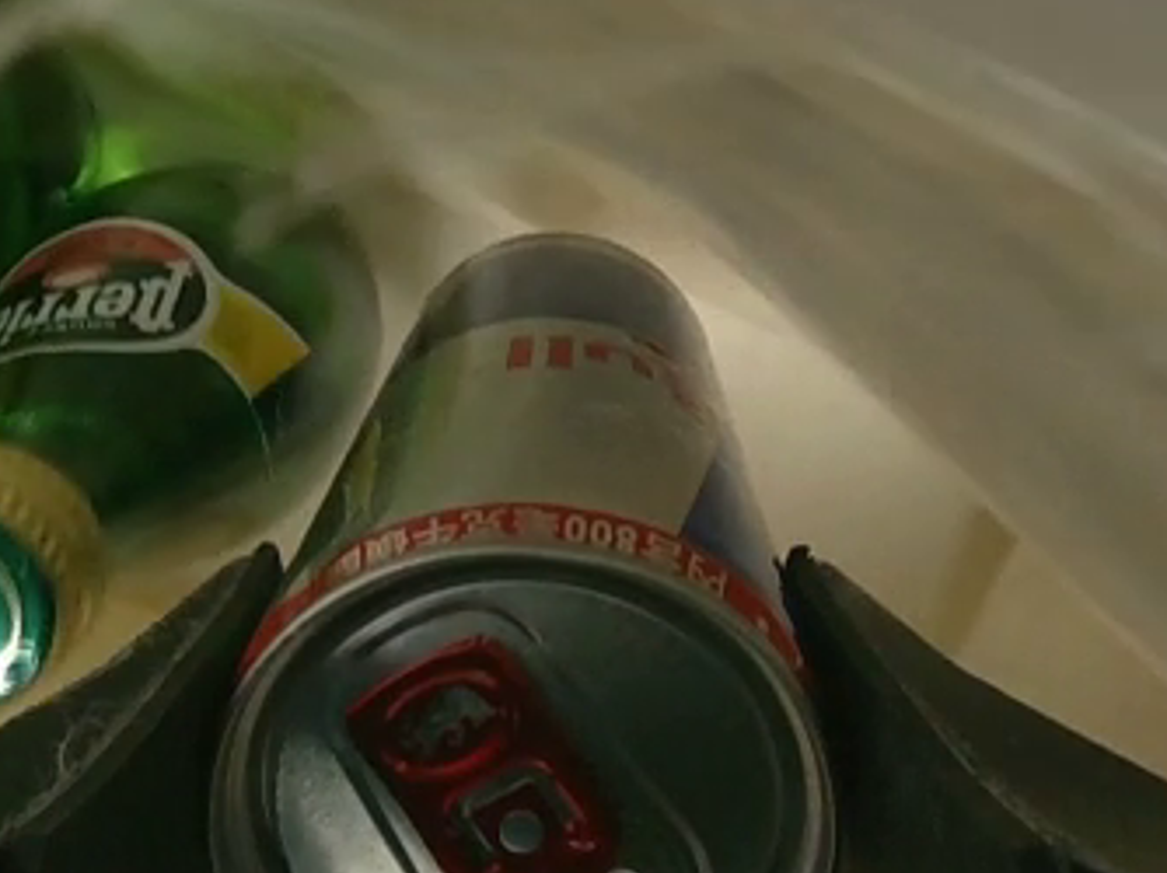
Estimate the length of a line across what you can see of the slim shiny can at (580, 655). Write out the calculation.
Real size ≈ 4.7 cm
Edges: (221, 747), (780, 604)
Apparent size = √((780 - 221)² + (747 - 604)²) = 577 px
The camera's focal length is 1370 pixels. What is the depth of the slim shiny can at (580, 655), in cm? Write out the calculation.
Depth = focal length × real size / apparent size = 1370 × 4.7 / 577 = 11.2 cm
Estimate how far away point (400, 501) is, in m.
0.116
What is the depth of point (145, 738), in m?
0.095
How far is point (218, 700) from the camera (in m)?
0.113
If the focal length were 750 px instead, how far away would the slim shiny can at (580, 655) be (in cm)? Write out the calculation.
Depth = focal length × real size / apparent size = 750 × 4.7 / 577 = 6.1 cm
